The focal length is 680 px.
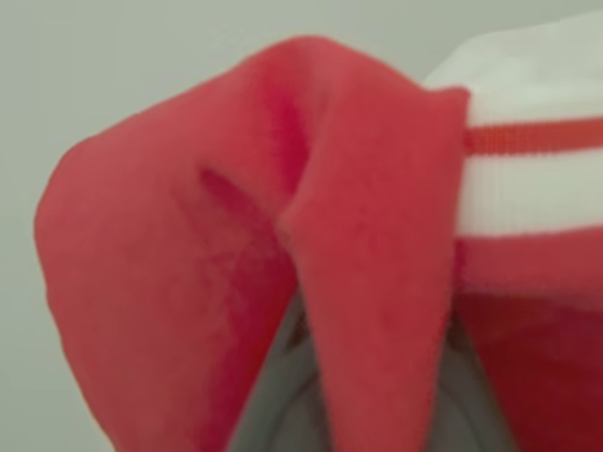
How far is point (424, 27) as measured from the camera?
0.490m

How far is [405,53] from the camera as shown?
0.495 m

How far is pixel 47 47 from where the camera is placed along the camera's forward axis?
1.313 ft

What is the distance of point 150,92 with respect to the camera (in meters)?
0.437

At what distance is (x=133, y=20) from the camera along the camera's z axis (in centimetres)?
41.0

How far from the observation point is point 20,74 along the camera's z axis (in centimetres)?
40.2

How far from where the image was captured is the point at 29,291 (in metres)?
0.472
